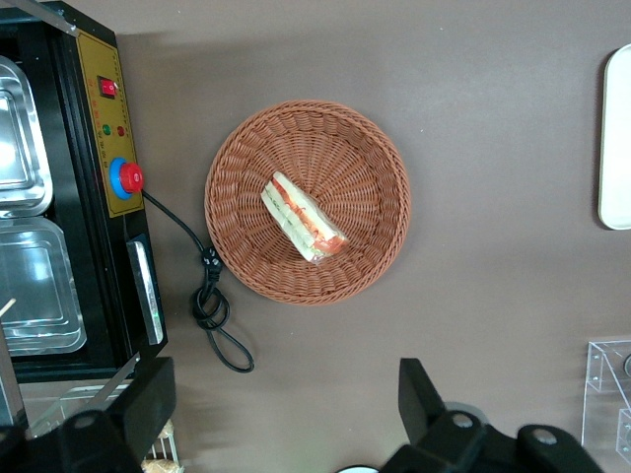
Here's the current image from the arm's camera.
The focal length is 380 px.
The basket seen at (x=366, y=149) is roughly 294 mm across.
In this image, the depth of the sandwich seen at (x=303, y=218) is roughly 506 mm.
